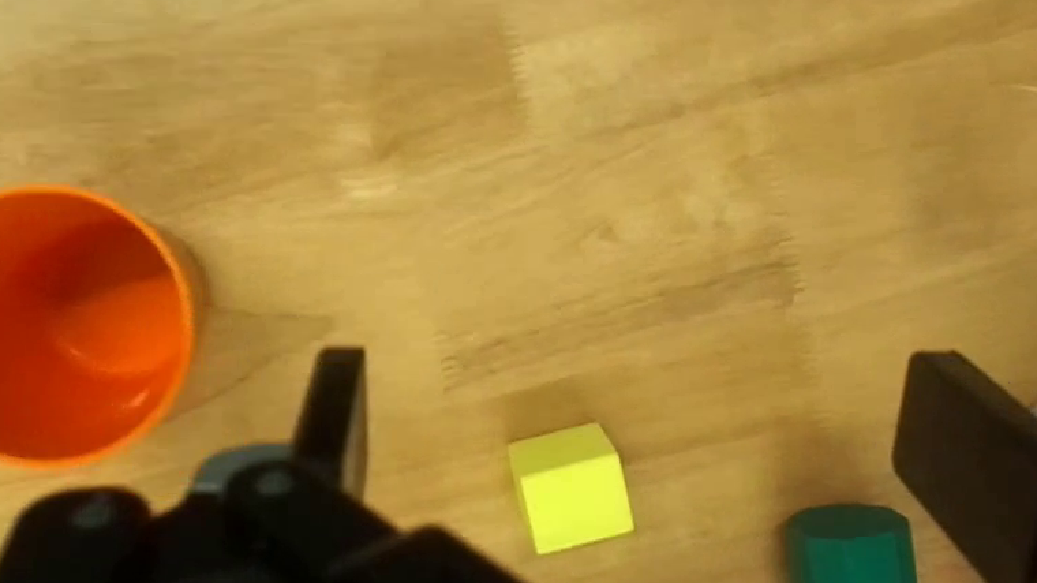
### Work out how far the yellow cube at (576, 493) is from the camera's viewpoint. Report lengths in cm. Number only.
33.2

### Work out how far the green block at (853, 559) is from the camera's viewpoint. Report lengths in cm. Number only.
33.2

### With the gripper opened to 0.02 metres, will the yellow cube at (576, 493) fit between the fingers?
No.

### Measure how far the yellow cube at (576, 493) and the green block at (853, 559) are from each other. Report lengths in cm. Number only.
9.4

